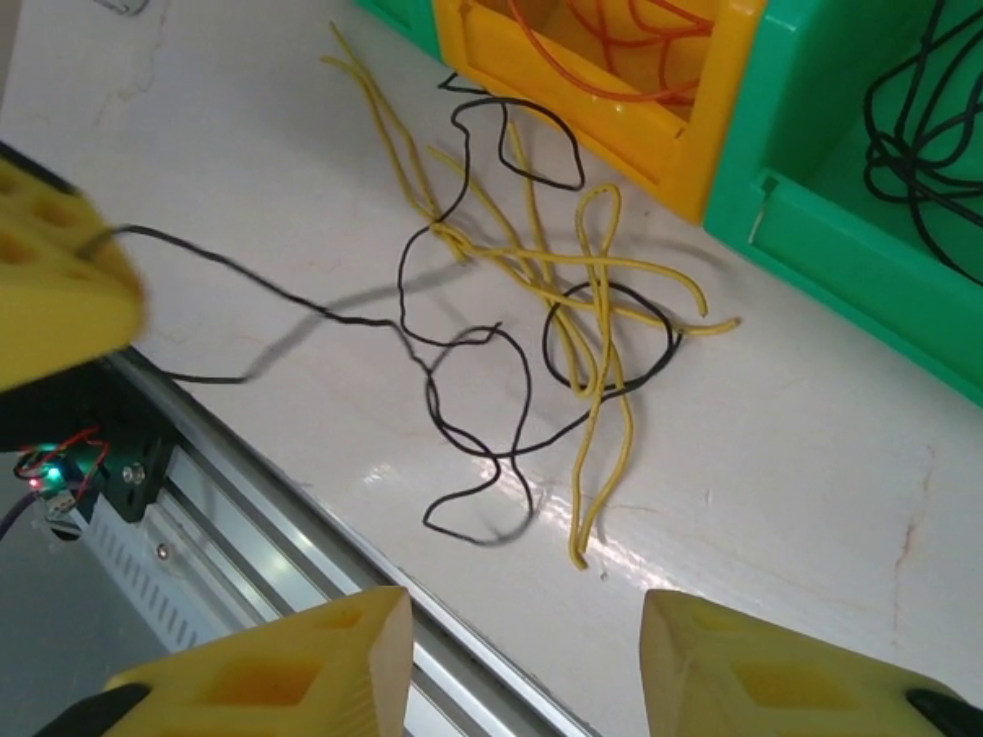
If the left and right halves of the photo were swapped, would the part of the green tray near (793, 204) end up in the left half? Yes
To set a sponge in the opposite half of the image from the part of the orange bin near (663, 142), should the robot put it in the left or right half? Left
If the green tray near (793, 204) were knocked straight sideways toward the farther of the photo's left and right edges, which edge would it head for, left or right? Left
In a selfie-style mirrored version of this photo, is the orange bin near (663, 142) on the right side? No
